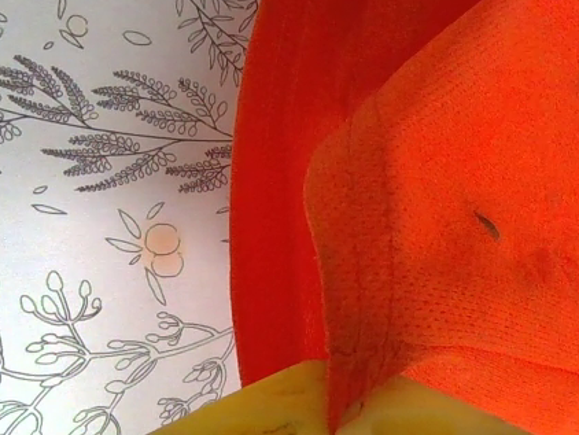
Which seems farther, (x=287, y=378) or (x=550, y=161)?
(x=550, y=161)

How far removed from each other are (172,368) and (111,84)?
90 mm

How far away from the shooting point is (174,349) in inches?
6.90

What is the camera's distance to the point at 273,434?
0.074 metres

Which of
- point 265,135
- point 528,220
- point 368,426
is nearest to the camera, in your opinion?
point 368,426

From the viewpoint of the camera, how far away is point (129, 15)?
0.522 ft

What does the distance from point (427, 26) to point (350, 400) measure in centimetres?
12.6

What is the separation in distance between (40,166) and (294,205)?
74mm

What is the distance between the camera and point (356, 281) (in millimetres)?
87

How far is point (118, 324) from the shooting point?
0.169 metres

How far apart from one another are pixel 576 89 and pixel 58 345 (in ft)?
0.629

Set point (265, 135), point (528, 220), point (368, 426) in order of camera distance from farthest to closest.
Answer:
1. point (528, 220)
2. point (265, 135)
3. point (368, 426)

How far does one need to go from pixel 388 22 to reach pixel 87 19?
0.089m

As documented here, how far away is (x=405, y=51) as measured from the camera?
15.9cm

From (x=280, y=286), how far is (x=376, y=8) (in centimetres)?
8.8

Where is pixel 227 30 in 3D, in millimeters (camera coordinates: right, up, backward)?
(-20, 59, -168)

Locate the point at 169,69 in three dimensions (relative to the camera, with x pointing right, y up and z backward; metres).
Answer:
(-0.037, 0.046, -0.164)

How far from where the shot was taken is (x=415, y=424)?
7.2 centimetres

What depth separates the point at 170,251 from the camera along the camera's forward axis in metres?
0.171

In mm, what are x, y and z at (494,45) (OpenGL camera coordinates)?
(64, 53, -160)

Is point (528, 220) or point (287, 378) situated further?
point (528, 220)

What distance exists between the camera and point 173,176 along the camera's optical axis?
0.169 metres

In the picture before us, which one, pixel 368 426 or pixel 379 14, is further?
pixel 379 14
